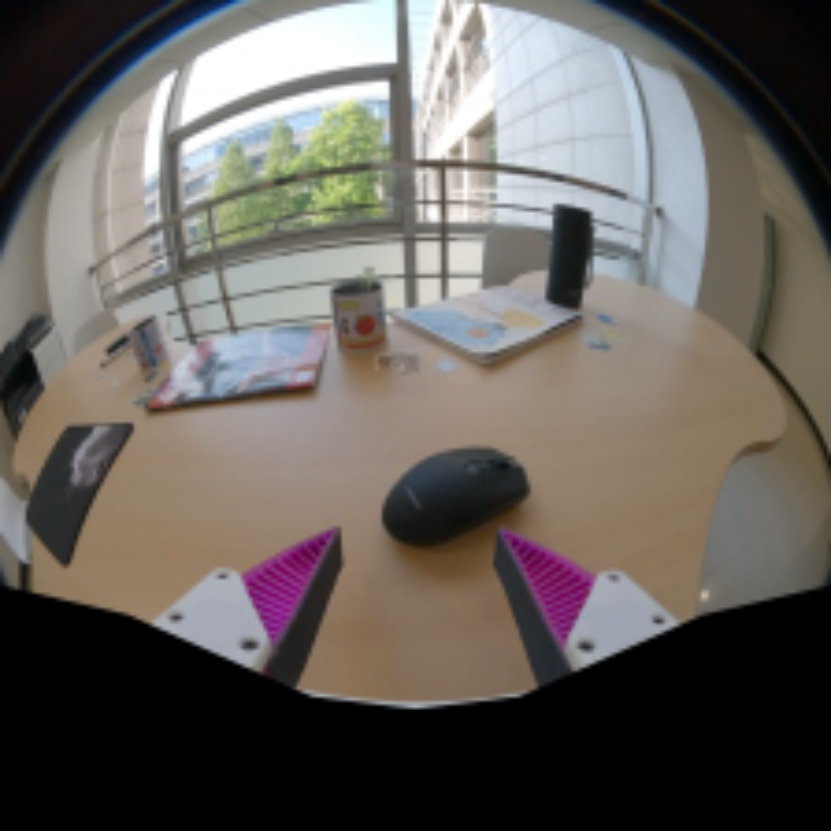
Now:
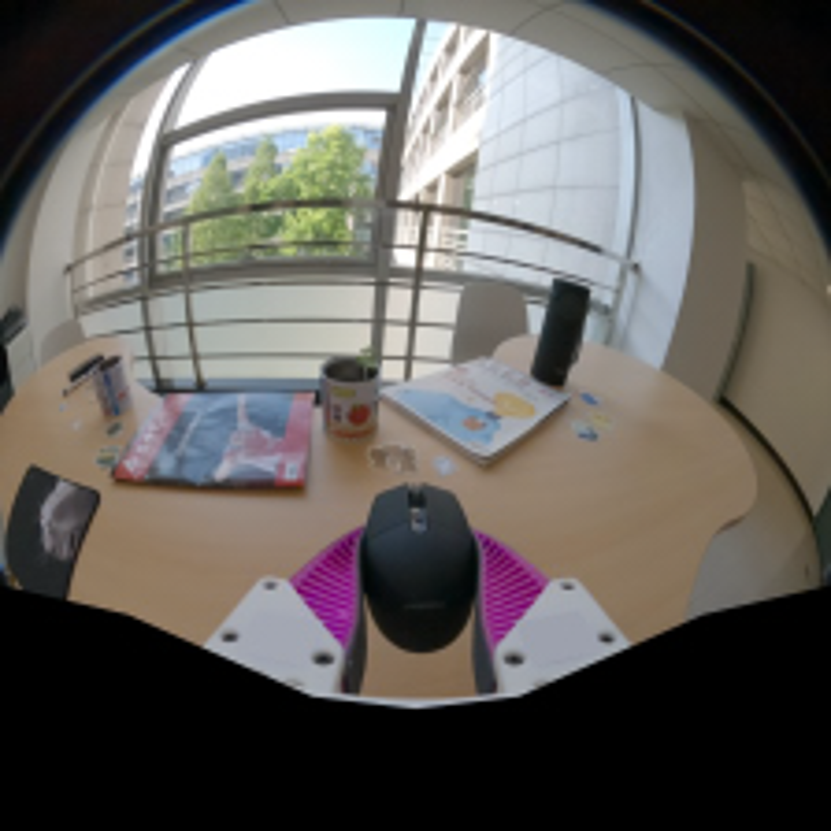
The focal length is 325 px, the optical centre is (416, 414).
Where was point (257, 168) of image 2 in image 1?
[276, 151]
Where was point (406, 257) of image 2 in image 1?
[430, 213]
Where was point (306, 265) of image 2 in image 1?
[333, 230]
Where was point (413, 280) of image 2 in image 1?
[440, 233]
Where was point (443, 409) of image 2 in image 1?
[450, 323]
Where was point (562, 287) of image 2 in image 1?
[563, 211]
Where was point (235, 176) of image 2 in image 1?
[254, 161]
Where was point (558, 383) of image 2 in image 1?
[573, 305]
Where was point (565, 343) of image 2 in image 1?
[574, 263]
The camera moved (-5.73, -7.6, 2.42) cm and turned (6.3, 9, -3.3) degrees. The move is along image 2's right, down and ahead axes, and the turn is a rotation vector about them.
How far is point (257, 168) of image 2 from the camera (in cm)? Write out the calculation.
In image 1: (276, 151)
Lens distortion: too large to triangulate
Depth: about 114.4 cm
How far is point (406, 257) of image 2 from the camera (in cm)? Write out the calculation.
In image 1: (430, 213)
Lens distortion: too large to triangulate
Depth: about 155.6 cm
